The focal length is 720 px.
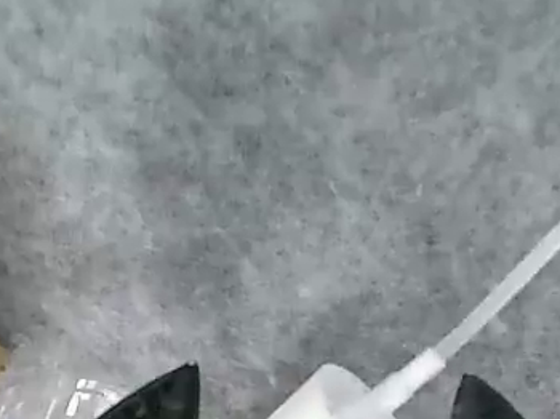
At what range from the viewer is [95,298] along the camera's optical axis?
13.5 cm

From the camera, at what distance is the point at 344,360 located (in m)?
0.14

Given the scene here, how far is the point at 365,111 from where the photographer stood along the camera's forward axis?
12.4 centimetres

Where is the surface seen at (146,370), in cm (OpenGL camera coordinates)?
(-2.6, -3.1, -13.8)

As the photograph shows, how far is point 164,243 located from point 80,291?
0.062 feet

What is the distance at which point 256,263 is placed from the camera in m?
0.13

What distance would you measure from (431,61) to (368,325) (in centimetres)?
4.8

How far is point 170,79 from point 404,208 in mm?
46

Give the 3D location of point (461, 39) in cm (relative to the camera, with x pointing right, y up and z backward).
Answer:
(2.9, 2.7, -12.0)

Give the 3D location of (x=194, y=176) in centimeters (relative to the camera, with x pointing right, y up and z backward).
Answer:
(-1.5, 0.6, -12.8)

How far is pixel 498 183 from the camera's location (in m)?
0.13

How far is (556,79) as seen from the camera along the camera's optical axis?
0.398 feet

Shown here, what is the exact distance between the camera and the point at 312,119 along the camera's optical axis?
0.409ft

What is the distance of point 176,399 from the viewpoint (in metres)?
0.12

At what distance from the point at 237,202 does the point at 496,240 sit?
0.153 ft

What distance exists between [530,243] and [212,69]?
0.06 metres

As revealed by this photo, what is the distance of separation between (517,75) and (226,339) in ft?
0.23

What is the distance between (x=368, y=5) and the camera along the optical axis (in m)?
0.12
